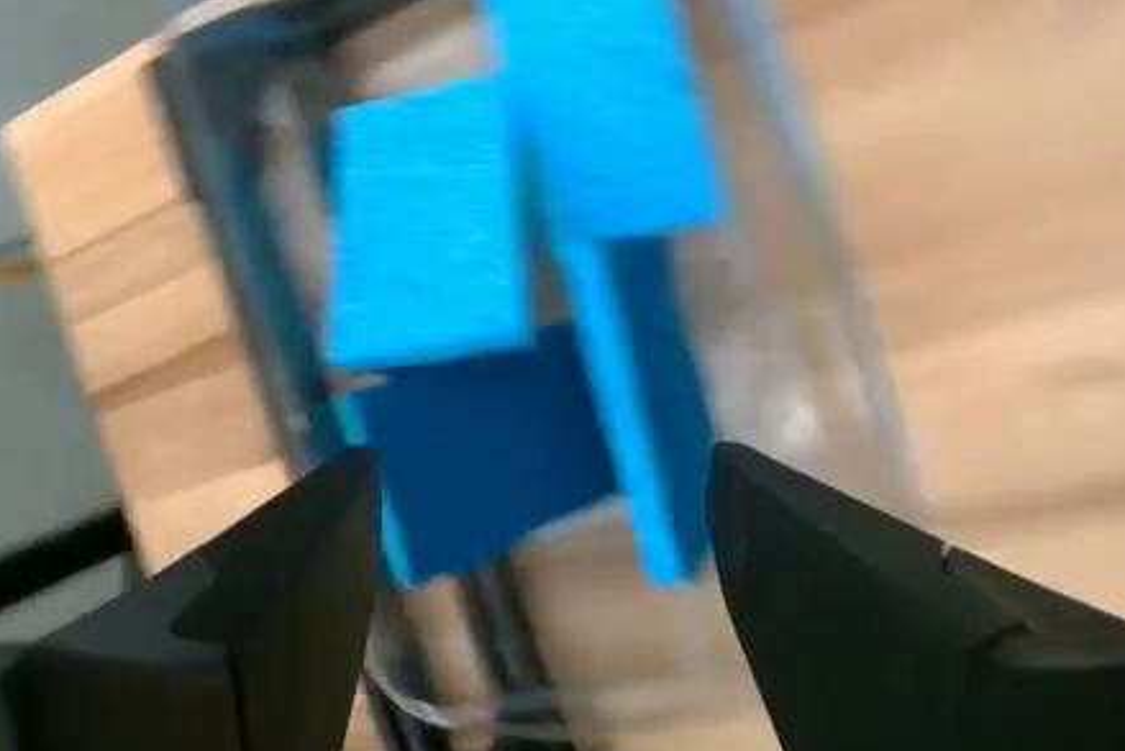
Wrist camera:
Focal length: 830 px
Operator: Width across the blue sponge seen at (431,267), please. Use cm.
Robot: 6.2 cm.
